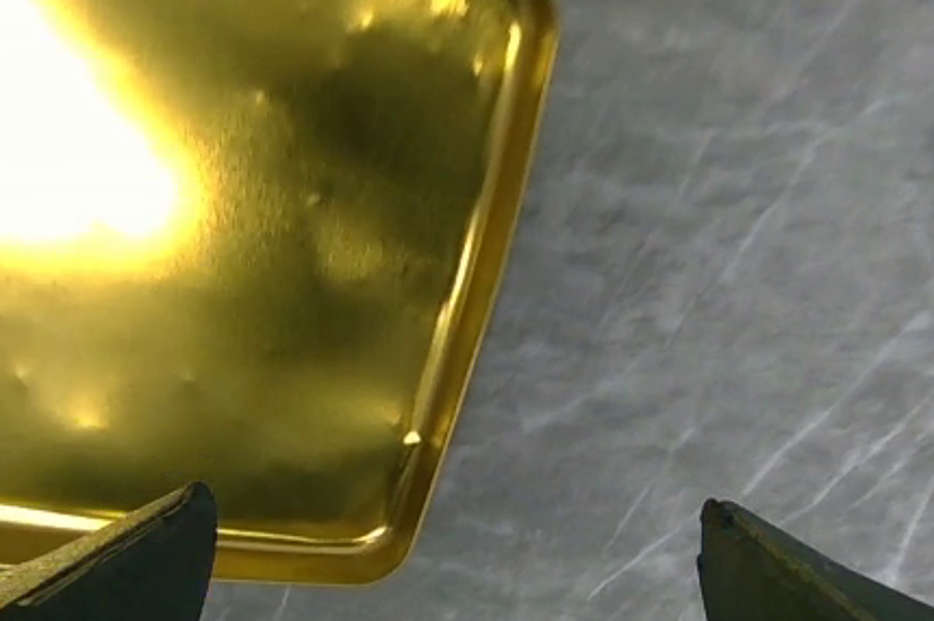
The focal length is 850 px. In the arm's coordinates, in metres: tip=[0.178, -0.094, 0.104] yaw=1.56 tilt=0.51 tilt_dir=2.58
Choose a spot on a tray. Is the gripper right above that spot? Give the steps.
Tray: at (159, 157)
Where the gripper would land: (370, 326)
Gap right in the image: about -0.048 m
Gap up in the image: about 0.046 m
Image right, in the arm's axes = (cos(yaw), sin(yaw)) = (cos(1.56), sin(1.56)) = (0.011, 1.000)
Image up, in the arm's axes = (-sin(yaw), cos(yaw)) = (-1.000, 0.011)
Move = gap right * image right + gap up * image up = -0.048 * (0.011, 1.000) + 0.046 * (-1.000, 0.011) = (-0.047, -0.047) m
Target = tip + move = (0.178, -0.094) + (-0.047, -0.047) = (0.131, -0.141) m
Length of the move = sqrt((-0.047)^2 + (-0.047)^2) = 0.066 m
Lined up (within 0.02 m)? 0.066 >= 0.02, so no
